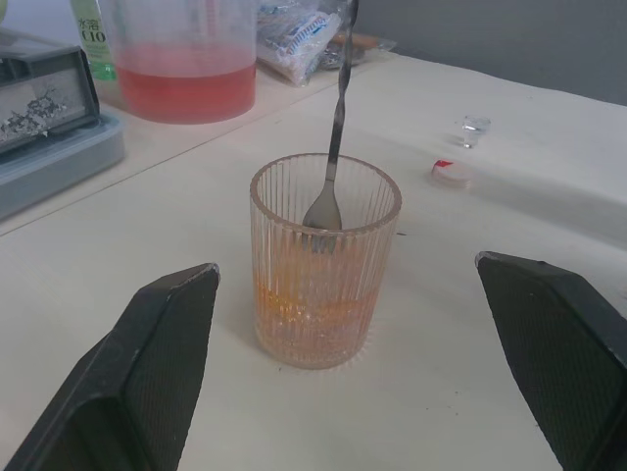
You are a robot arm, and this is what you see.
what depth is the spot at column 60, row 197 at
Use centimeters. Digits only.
31.0
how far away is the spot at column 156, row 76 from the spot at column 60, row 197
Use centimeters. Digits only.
16.5
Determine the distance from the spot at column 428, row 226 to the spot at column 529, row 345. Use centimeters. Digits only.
25.0
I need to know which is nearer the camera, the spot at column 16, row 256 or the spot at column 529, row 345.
spot at column 529, row 345
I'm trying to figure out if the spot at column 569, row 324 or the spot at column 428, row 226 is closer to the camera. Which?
spot at column 569, row 324
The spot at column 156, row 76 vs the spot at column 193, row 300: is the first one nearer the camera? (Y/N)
N
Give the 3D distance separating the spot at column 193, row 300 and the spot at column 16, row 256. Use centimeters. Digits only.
26.2
